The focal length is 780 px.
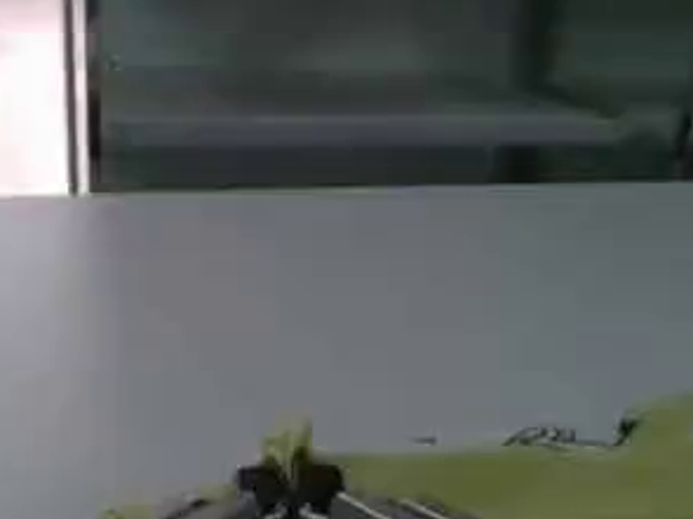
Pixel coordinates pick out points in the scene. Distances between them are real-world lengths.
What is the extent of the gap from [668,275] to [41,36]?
1.376m

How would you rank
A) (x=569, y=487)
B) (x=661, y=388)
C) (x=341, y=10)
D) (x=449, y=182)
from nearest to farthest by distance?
(x=569, y=487), (x=661, y=388), (x=341, y=10), (x=449, y=182)

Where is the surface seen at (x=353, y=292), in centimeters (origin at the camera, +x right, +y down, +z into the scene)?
(0.3, 2.0, 46.0)

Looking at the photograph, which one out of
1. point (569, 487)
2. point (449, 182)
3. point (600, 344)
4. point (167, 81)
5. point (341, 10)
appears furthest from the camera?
point (449, 182)

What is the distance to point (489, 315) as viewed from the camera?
452 millimetres

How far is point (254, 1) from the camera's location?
146.9cm

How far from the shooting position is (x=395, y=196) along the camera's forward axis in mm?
651

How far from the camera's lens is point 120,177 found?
146.1cm

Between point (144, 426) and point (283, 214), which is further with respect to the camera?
point (283, 214)

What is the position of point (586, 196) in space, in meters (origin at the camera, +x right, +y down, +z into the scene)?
(0.203, -0.054, 0.704)

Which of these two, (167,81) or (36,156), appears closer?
(167,81)

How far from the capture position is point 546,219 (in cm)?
62.9

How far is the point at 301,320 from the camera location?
41.9cm

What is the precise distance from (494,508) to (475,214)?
0.385 metres

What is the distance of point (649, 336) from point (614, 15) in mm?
1437

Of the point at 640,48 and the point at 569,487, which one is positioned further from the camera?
the point at 640,48

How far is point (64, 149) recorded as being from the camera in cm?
163.2

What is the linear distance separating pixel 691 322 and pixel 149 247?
1.074 feet

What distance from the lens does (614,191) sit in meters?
0.729

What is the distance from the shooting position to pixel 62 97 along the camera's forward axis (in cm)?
159.0

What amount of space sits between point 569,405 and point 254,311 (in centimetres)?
16.5

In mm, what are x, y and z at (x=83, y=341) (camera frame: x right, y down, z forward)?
(-130, 41, 369)

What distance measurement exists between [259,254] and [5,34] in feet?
4.207
